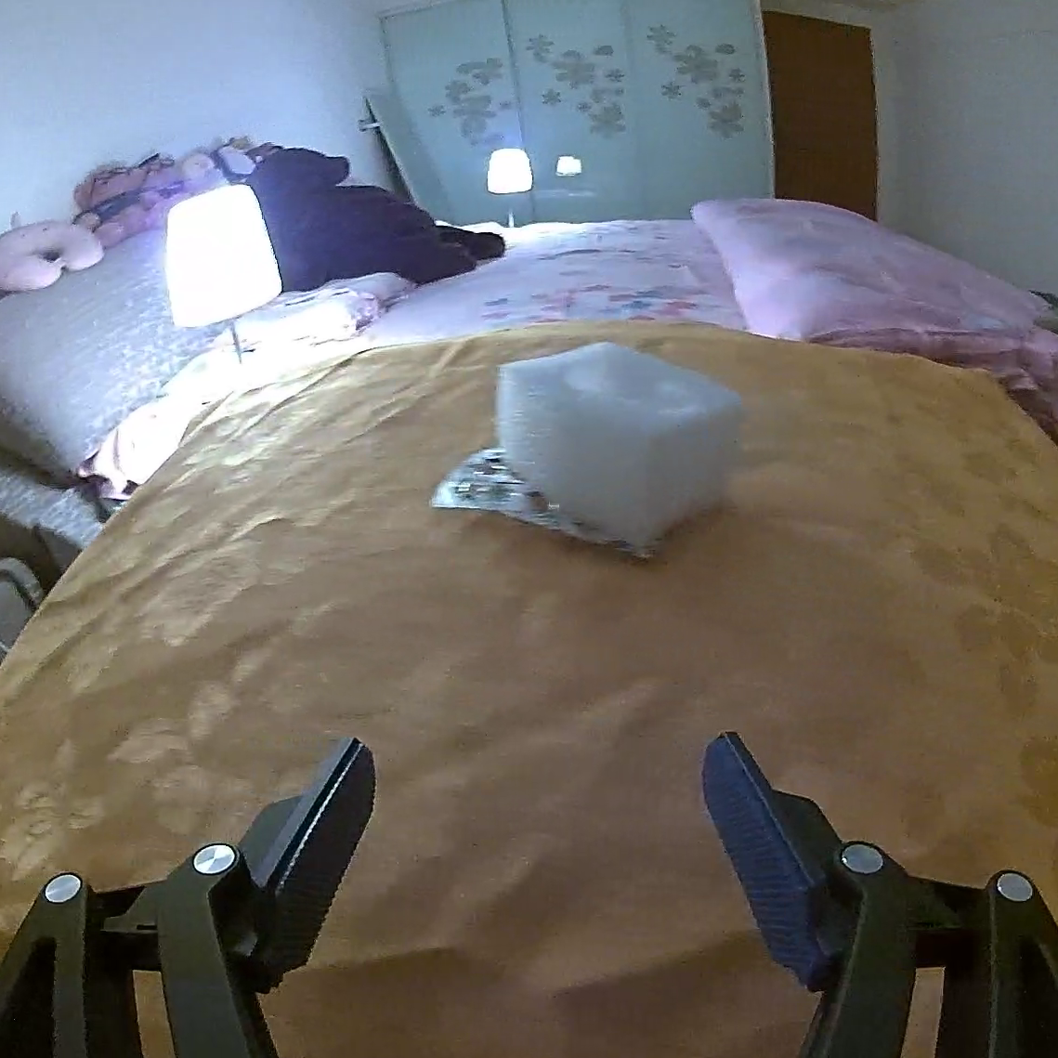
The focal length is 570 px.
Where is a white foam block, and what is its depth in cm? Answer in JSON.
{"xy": [617, 449], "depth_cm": 17.6}
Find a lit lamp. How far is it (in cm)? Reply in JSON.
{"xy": [220, 258], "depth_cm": 57.5}
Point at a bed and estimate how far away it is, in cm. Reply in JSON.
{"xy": [592, 263], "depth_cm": 120.8}
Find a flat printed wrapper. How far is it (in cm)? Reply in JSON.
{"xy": [485, 490], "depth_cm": 22.2}
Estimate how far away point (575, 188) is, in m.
2.742
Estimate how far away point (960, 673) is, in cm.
14.9
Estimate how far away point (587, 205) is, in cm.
281.0
